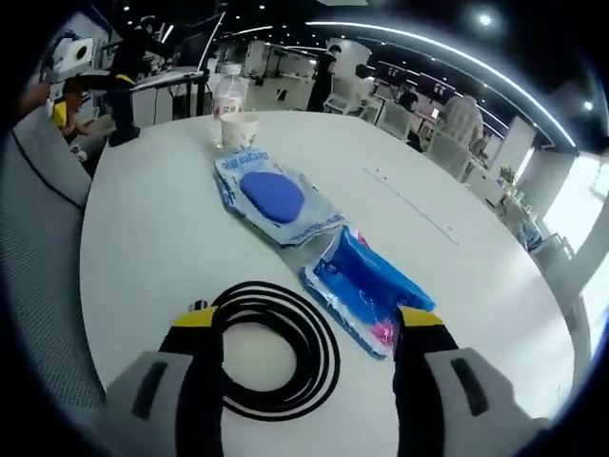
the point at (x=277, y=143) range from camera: 45 cm
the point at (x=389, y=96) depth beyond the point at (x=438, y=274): 246 cm
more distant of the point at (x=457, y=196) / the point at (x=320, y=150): the point at (x=457, y=196)
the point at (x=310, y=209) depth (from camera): 28 cm
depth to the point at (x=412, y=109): 193 cm
